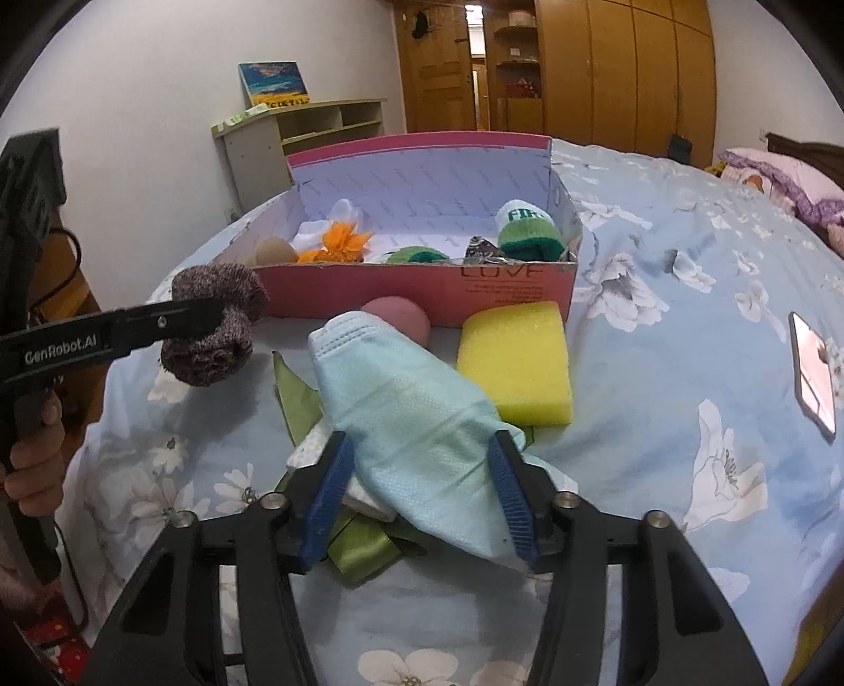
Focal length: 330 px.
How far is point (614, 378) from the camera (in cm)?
14.6
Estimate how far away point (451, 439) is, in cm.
11.2
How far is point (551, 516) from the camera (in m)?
0.070
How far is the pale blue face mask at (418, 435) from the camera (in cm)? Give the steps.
Actual span ≈ 5.7 cm
Endpoints: (375, 496), (462, 375)
Span in pixels = √((462 − 375)² + (496 − 375)²) = 149 px
Distance = focal length × actual span / span in pixels = 330 × 5.7 / 149 = 12.6 cm
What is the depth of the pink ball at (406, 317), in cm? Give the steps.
Actual span ≈ 3.6 cm
Endpoints: (374, 299), (430, 331)
Span in pixels = √((430 − 374)² + (331 − 299)²) = 64 px
Distance = focal length × actual span / span in pixels = 330 × 3.6 / 64 = 18.6 cm
